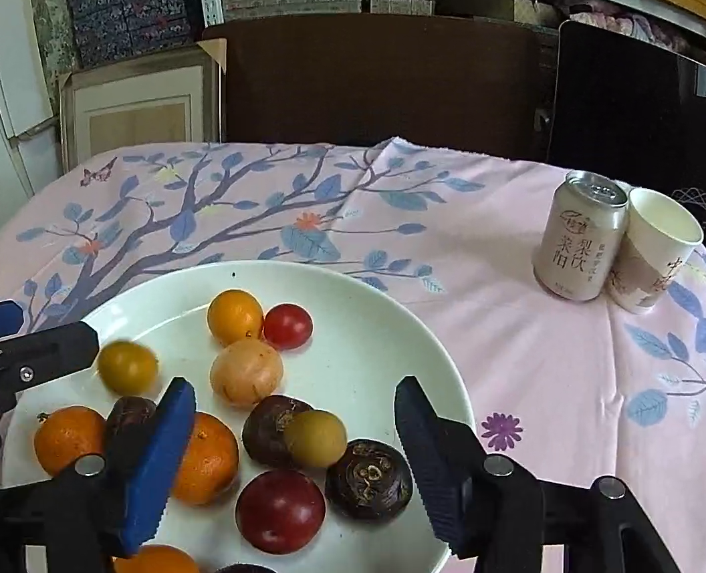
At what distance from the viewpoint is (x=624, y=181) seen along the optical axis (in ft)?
2.82

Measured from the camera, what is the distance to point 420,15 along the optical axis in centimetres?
84.6

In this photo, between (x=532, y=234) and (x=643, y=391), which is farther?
(x=532, y=234)

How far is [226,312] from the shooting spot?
0.806 feet

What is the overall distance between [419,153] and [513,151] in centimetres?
61.9

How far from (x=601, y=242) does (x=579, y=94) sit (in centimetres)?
75.7

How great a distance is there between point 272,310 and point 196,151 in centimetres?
36.6

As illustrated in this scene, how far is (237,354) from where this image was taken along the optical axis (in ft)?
0.71

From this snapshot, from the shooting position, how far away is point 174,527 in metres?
0.17

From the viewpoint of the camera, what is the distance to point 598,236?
0.866ft

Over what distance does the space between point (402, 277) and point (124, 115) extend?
3.769 feet

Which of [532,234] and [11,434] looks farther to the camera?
[532,234]

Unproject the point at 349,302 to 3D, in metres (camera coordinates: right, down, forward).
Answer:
(-0.002, 0.011, 0.268)

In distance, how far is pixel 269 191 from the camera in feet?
1.40

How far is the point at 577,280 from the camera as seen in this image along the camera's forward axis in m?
0.29

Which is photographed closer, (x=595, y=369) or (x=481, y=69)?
(x=595, y=369)

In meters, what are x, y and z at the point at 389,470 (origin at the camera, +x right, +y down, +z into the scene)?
(0.019, 0.085, 0.178)

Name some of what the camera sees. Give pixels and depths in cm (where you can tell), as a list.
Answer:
- small red tomato (288, 326): 25.1 cm
- paper cup (652, 254)
- dark red plum (279, 511): 14.9 cm
- pale drink can (579, 244): 27.5 cm
- white plate (402, 347): 24.2 cm
